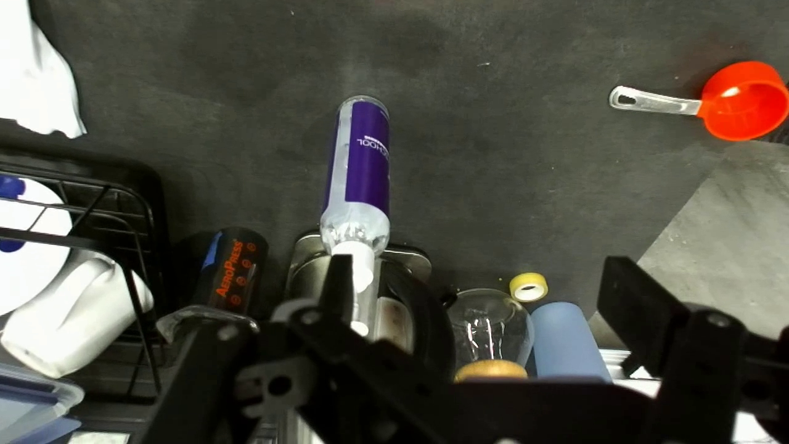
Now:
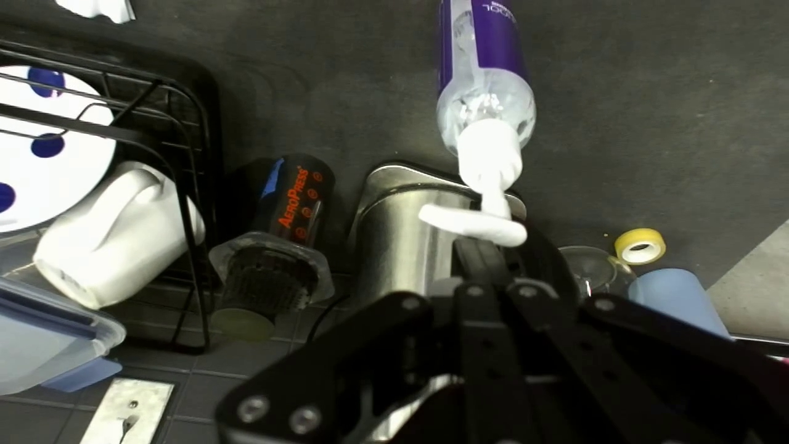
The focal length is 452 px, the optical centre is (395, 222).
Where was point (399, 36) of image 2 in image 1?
[308, 142]
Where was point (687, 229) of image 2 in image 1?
[563, 272]
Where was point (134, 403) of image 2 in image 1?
out of view
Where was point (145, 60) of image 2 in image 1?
[96, 165]
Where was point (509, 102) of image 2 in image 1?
[367, 226]
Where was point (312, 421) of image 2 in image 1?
on the gripper
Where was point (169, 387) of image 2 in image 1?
[125, 437]
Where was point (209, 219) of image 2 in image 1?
[156, 287]
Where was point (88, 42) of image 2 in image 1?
[46, 153]
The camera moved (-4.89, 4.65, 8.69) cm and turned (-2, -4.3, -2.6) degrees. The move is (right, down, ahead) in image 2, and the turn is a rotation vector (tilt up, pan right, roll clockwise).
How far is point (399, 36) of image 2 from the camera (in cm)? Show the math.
In image 1: (308, 142)
Lens distortion: small
Without the rotation = (308, 142) rotated by (2, 4.3, 2.6) degrees = (346, 124)
Disparity in y = 124 - 36 = 88 px
Pixels from centre = 124 - 222 = -98 px
Depth = (focal length * move down - pixels from centre * move ahead) / disparity = (452 * 4.65 - (-98) * 8.69) / 88 = (2101.8 - (-851.62)) / 88 = 2953.42 / 88 = 33.6 cm
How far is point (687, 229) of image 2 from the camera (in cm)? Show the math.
In image 1: (563, 272)
Lens distortion: small
Without the rotation = (563, 272) rotated by (2, 4.3, 2.6) degrees = (600, 266)
Disparity in x = 600 - 687 = -87 px
Pixels from centre = 600 - 395 = 205 px
Depth = (focal length * move right - pixels from centre * move ahead) / disparity = (452 * (-4.89) - 205 * 8.69) / (-87) = (-2210.28 - 1781.45) / (-87) = -3991.73 / (-87) = 45.9 cm
